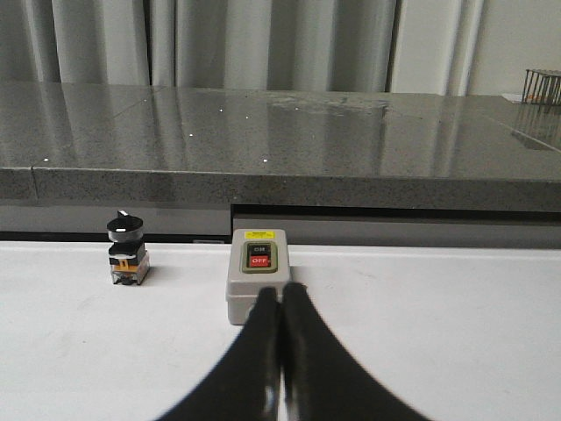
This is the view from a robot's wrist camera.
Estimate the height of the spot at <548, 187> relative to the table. 9.0 cm
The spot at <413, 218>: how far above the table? 3.7 cm
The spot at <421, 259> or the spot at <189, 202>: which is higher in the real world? the spot at <189, 202>
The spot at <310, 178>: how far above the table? 9.2 cm
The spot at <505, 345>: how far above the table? 0.0 cm
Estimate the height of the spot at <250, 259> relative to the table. 5.2 cm
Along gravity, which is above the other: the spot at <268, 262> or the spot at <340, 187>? the spot at <340, 187>
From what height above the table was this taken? 26.7 cm
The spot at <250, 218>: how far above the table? 3.3 cm
